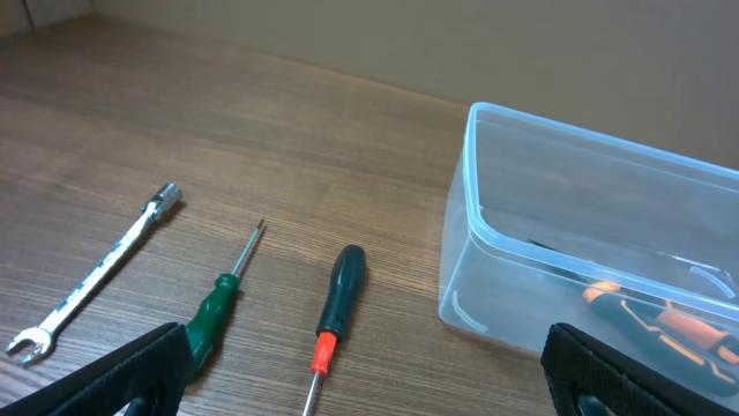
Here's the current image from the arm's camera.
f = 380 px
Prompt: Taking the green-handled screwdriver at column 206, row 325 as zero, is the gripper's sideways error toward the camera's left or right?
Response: right

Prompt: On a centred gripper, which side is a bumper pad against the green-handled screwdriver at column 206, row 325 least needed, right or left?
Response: right

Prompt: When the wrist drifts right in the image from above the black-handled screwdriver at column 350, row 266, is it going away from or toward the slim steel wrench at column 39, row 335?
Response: away from

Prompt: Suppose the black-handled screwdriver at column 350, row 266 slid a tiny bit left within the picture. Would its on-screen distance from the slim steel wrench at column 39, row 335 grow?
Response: no

